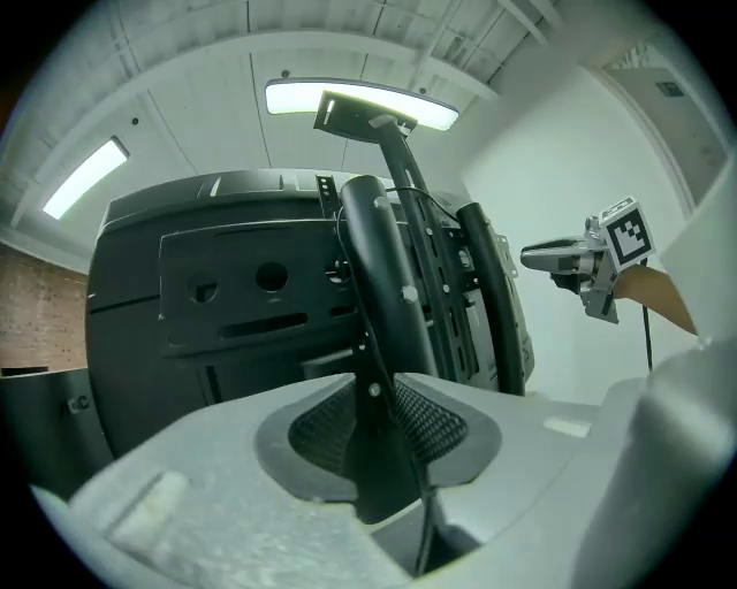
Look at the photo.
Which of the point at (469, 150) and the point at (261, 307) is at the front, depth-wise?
When the point at (469, 150) and the point at (261, 307) are compared by distance to the camera, the closer is the point at (261, 307).
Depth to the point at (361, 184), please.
The depth of the point at (361, 184) is 157 mm.
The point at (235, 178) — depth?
The point at (235, 178) lies at roughly 242 mm from the camera.
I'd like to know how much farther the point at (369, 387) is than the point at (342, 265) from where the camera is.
From the viewpoint, the point at (369, 387) is farther than the point at (342, 265) by approximately 29 mm.
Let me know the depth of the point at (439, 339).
Looking through the camera, the point at (439, 339) is about 217 mm away.
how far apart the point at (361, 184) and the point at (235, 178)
Taking depth into account, the point at (361, 184) and the point at (235, 178) are 277 mm apart.
